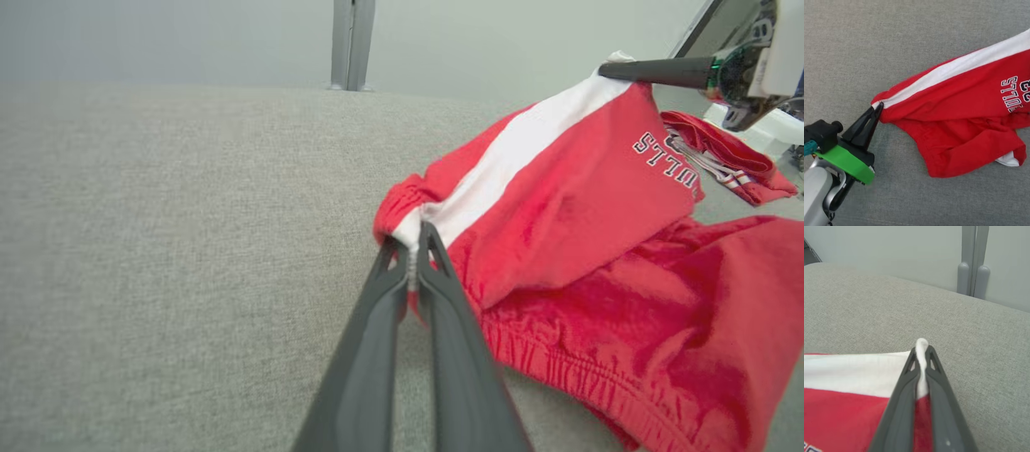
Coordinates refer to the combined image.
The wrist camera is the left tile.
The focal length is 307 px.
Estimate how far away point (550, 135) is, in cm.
19.0
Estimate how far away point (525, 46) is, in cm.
72.5
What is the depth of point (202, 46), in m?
0.520
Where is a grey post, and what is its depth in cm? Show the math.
Position in the image: (352, 44)
Edges: (333, 44), (370, 45)
Apparent size = sqrt((370 - 333)**2 + (45 - 44)**2) = 37 px
Actual size ~ 7.4 cm
Distance from the camera = focal length * actual size / apparent size = 307 * 7.4 / 37 = 61.4 cm
